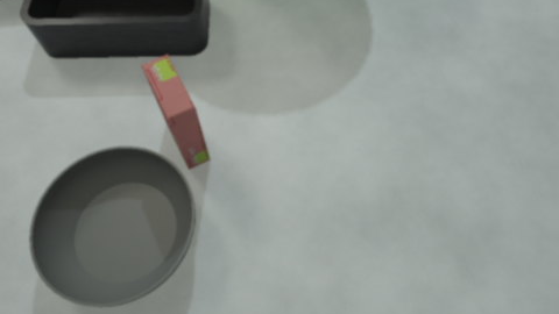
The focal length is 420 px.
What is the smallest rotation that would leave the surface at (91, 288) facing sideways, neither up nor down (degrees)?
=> 42
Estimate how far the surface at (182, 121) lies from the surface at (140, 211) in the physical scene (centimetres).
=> 7.1
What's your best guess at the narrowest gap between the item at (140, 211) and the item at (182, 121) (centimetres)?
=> 0.8
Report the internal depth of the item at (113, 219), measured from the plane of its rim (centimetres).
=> 2.4
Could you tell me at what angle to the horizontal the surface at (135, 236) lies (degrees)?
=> 0
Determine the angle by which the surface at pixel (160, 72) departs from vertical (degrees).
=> 90
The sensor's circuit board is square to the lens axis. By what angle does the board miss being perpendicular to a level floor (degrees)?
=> 65
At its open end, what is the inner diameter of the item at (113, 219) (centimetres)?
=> 8.7
